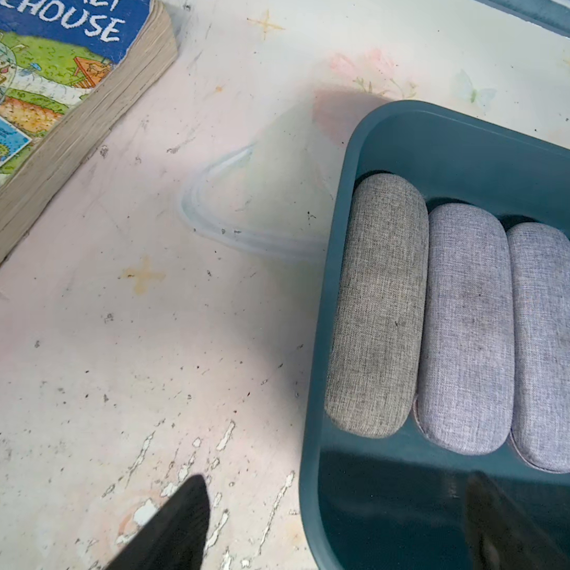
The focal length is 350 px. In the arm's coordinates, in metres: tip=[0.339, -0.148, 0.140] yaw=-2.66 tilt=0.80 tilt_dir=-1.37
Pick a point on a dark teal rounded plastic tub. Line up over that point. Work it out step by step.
Dark teal rounded plastic tub: pixel (380, 490)
Where the gripper would land: (300, 442)
Gap right in the image ≈ 0.065 m
Gap up in the image ≈ -0.036 m
Image right, in the arm's axes = (cos(yaw), sin(yaw)) = (cos(-2.66), sin(-2.66)) = (-0.886, -0.463)
Image up, in the arm's axes = (-sin(yaw), cos(yaw)) = (0.463, -0.886)
Move = gap right * image right + gap up * image up = 0.065 * (-0.886, -0.463) + (-0.036) * (0.463, -0.886) = (-0.074, 0.002) m
Target = tip + move = (0.339, -0.148) + (-0.074, 0.002) = (0.265, -0.146) m
Length of the move = sqrt((-0.074)^2 + 0.002^2) = 0.074 m
Lined up before the move (within 0.02 m)? 0.074 >= 0.02, so no
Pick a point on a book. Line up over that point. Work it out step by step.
Book: pixel (4, 53)
Where the gripper would land: (300, 442)
Gap right in the image ≈ -0.170 m
Gap up in the image ≈ 0.195 m
Image right, in the arm's axes = (cos(yaw), sin(yaw)) = (cos(-2.66), sin(-2.66)) = (-0.886, -0.463)
Image up, in the arm's axes = (-sin(yaw), cos(yaw)) = (0.463, -0.886)
Move = gap right * image right + gap up * image up = -0.170 * (-0.886, -0.463) + 0.195 * (0.463, -0.886) = (0.241, -0.094) m
Target = tip + move = (0.339, -0.148) + (0.241, -0.094) = (0.580, -0.242) m
Length of the move = sqrt(0.241^2 + (-0.094)^2) = 0.259 m
Lined up before the move (within 0.02 m)? 0.259 >= 0.02, so no
